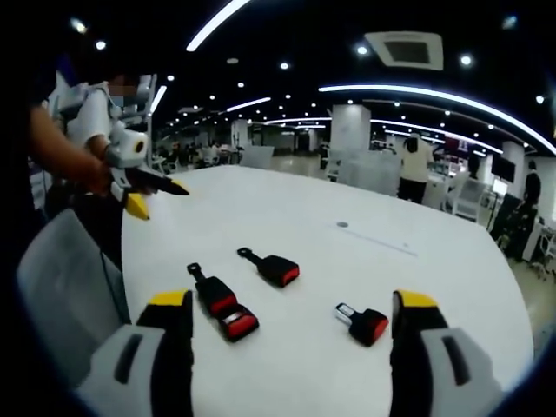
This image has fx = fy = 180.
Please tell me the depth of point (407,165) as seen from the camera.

About 6.7 feet from the camera.

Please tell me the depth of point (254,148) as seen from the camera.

About 5.9 feet from the camera.

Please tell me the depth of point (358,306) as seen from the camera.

About 0.9 feet from the camera.

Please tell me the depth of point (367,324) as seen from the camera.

About 0.7 feet from the camera.

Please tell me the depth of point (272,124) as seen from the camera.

About 19.3 feet from the camera.

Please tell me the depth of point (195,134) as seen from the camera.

About 18.3 feet from the camera.

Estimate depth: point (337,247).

The depth is 1.5 feet.

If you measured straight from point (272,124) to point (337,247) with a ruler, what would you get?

Best guess: 20.7 feet.

